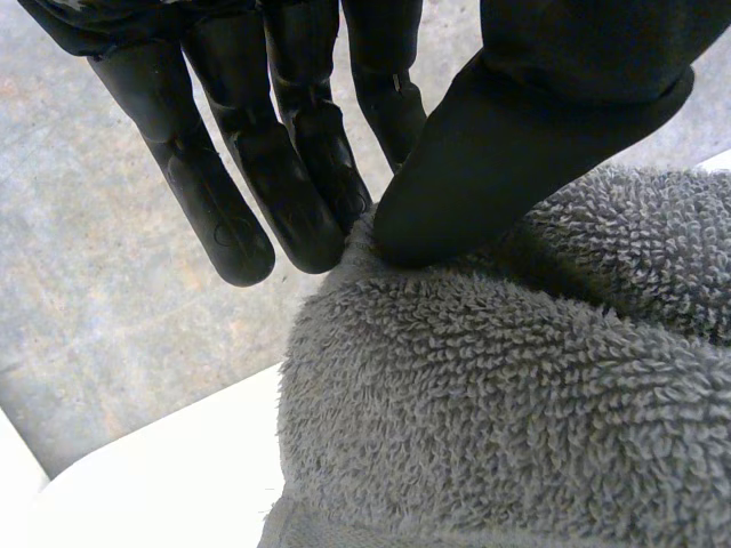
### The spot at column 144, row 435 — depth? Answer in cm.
About 54.0 centimetres

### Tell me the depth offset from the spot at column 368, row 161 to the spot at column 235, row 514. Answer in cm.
About -25.9 centimetres

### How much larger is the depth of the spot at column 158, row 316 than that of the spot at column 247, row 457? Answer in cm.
About 15.8 centimetres

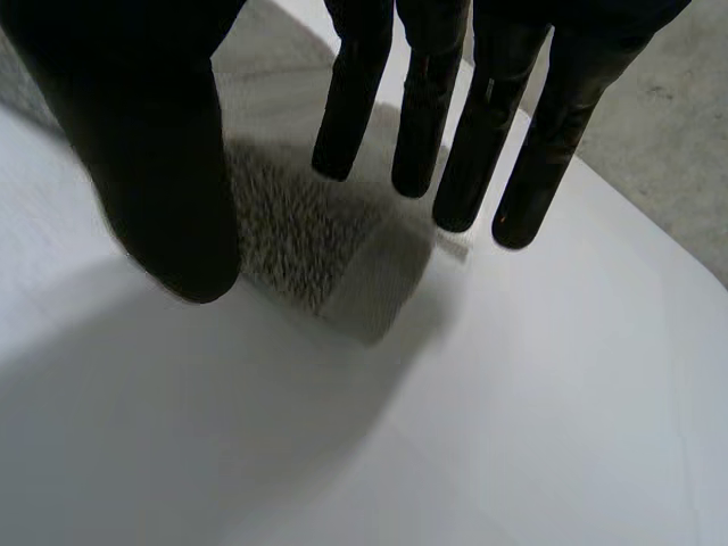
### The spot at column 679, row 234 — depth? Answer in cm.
About 56.3 centimetres

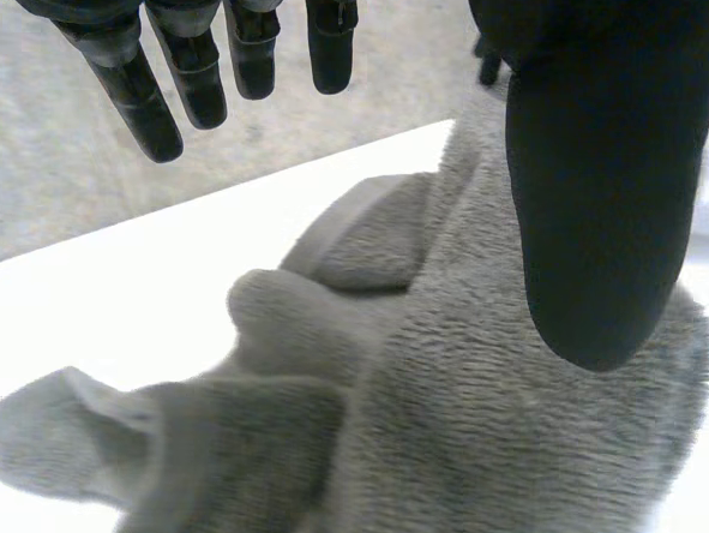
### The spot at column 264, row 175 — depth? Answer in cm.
About 77.6 centimetres

